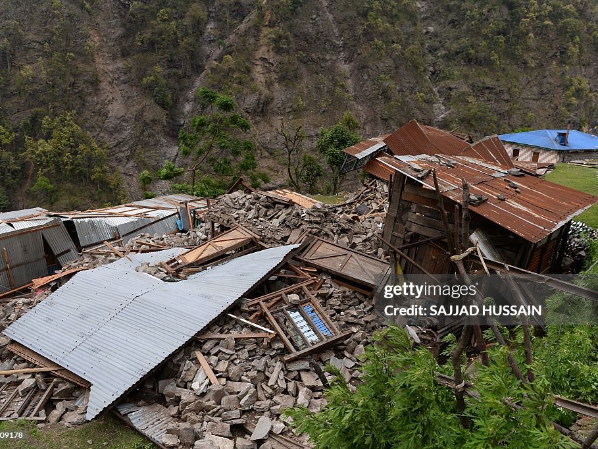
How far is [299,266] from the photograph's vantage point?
31.1 ft

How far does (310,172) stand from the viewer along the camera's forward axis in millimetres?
28438

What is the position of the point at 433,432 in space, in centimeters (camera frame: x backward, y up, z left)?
(-249, -142, -92)

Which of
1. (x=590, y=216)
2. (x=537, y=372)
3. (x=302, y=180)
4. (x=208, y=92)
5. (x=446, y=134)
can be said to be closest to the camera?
(x=537, y=372)

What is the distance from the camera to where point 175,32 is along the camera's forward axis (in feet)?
148

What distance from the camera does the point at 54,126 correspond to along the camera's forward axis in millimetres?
37813

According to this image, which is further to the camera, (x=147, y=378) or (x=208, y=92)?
(x=208, y=92)

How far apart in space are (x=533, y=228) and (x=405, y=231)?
2.84 m

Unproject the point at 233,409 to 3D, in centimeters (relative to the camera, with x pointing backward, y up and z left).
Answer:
(-605, -301, 106)

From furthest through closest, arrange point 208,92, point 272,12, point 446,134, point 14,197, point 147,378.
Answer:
point 272,12
point 14,197
point 208,92
point 446,134
point 147,378

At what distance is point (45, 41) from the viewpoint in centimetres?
4255

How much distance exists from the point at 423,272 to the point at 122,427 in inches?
265

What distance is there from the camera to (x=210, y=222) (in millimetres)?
13472

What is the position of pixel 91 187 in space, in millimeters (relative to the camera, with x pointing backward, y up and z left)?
(-37209, 3634, 20571)

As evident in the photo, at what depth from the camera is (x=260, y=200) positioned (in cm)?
1385

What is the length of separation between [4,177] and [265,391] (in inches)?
1623

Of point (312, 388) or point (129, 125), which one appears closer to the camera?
point (312, 388)

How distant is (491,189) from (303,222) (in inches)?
220

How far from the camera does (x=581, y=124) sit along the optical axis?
146 feet

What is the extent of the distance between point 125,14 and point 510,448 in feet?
187

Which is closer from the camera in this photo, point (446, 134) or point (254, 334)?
point (254, 334)

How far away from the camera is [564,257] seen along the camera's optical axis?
9891 millimetres

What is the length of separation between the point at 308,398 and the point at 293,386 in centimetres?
37
